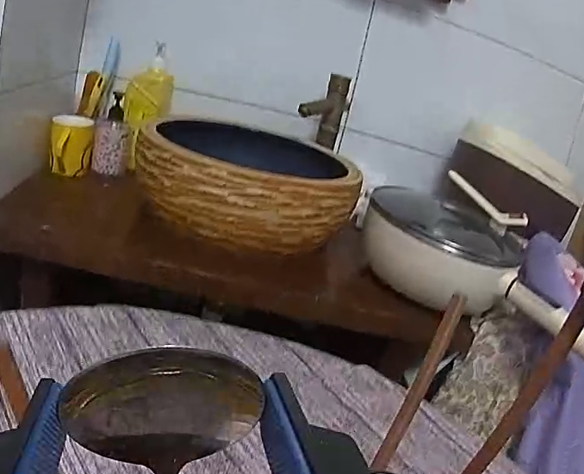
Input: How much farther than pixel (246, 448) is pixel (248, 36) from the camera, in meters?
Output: My estimate is 0.611m.
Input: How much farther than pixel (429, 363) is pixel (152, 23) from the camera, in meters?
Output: My estimate is 0.779m.
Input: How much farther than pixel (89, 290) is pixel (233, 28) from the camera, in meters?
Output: My estimate is 0.249m.
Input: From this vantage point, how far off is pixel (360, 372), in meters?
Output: I'd say 0.597m.
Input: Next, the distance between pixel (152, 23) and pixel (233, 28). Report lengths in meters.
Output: They're about 0.169m apart.
